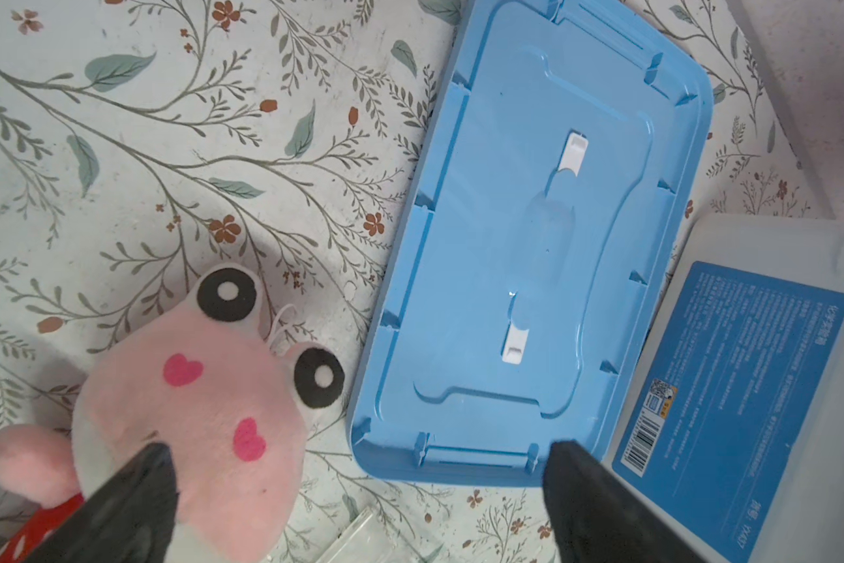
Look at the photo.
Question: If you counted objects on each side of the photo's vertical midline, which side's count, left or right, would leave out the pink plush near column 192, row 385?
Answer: right

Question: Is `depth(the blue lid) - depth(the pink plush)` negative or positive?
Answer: positive

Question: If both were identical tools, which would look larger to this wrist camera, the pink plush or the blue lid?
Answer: the pink plush

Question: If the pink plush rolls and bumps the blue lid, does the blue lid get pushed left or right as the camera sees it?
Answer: right

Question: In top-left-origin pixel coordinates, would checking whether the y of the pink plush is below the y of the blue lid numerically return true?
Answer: no

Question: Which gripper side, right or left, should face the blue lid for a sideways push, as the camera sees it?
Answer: right

